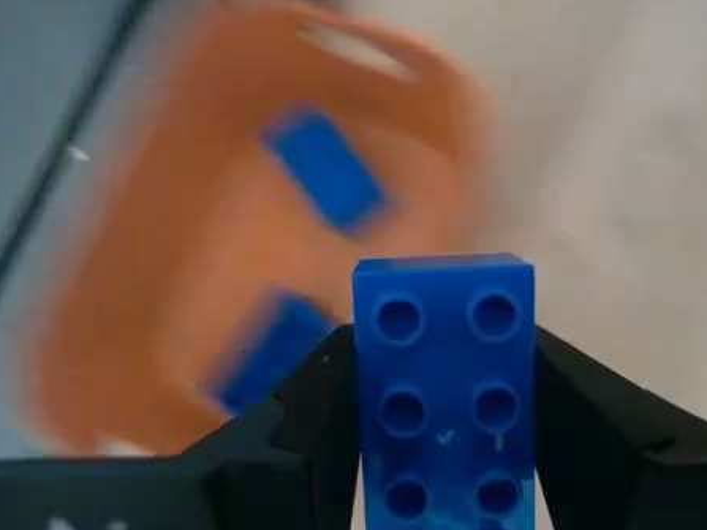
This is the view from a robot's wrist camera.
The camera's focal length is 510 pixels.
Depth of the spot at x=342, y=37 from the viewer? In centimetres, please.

About 21.3 centimetres.

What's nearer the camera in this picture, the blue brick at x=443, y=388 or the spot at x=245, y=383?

That would be the blue brick at x=443, y=388.

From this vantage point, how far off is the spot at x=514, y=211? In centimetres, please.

23.8 centimetres from the camera.

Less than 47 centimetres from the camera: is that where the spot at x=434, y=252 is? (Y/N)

Y

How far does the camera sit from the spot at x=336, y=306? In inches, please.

The spot at x=336, y=306 sits about 10.3 inches away.

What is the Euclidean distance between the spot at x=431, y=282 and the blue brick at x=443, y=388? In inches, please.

About 0.7 inches, straight-line.

